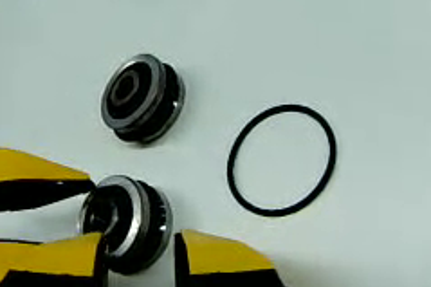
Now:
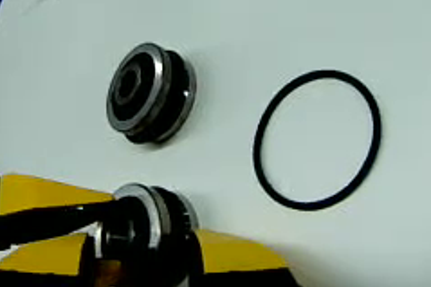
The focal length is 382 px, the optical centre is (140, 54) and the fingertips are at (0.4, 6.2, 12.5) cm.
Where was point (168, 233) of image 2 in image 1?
[147, 222]
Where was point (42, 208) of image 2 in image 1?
[26, 179]
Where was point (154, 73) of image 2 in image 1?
[150, 82]
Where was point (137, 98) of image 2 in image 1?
[132, 102]
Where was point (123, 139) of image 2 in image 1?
[112, 135]
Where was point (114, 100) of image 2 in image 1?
[110, 99]
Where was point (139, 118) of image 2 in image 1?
[132, 119]
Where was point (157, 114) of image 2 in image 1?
[148, 118]
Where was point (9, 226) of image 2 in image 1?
out of view
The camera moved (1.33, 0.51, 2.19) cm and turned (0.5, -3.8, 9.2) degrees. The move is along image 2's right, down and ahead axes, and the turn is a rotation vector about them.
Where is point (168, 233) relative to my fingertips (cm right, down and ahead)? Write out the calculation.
In image 1: (147, 222)
Lens distortion: noticeable, but triangulation still works here
Corrected for the turn = (147, 222) rotated by (-0.5, 3.8, -9.2) degrees = (200, 222)
Shift in x = 200 − 168 = 32 px
Pixels from centre = 200 − 140 = 60 px
Depth = (focal length × move right − pixels from centre × move ahead) / shift = (382 × 1.33 − 60 × 2.19) / 32 = (508.06 − 131.4) / 32 = 376.66 / 32 = 11.8 cm
Right of the camera ≈ 0.9 cm
Down from the camera ≈ 6.0 cm
From the fingertips = (right, down, depth) − fingertips = (0.9, 6.0, 11.8) − (0.4, 6.2, 12.5) = (0.5, -0.2, -0.7) cm
Between the fingers? yes
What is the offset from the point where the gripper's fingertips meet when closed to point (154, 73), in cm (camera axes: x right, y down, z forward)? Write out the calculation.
In image 1: (150, 82)
Lens distortion: small
Corrected for the turn = (150, 82) rotated by (-0.5, 3.8, -9.2) degrees = (180, 81)
Shift in x = 180 − 154 = 26 px
Pixels from centre = 180 − 140 = 40 px
Depth = (focal length × move right − pixels from centre × move ahead) / shift = (382 × 1.33 − 40 × 2.19) / 26 = (508.06 − 87.6) / 26 = 420.46 / 26 = 16.2 cm
Right of the camera = (x − centre x) × depth / focal length = (154 − 140) × 16.2 / 382 = 0.6 cm
Down from the camera = (y − centre y) × depth / focal length = (73 − 54) × 16.2 / 382 = 0.8 cm
From the fingertips = (right, down, depth) − fingertips = (0.6, 0.8, 16.2) − (0.4, 6.2, 12.5) = (0.2, -5.4, 3.7) cm
Between the fingers? no
